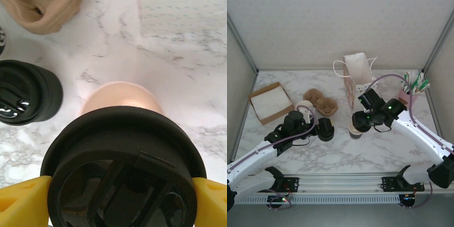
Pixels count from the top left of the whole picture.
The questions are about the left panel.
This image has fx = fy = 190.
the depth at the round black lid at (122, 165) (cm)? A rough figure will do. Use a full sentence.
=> In camera coordinates, the round black lid at (122, 165) has a depth of 8 centimeters.
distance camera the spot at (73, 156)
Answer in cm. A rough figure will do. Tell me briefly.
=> The spot at (73, 156) is at a depth of 8 centimeters.
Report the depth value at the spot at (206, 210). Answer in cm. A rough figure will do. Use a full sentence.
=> In this image, the depth of the spot at (206, 210) is roughly 7 centimeters.
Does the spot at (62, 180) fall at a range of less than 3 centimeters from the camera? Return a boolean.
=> False
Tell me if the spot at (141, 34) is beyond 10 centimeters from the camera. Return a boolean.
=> True
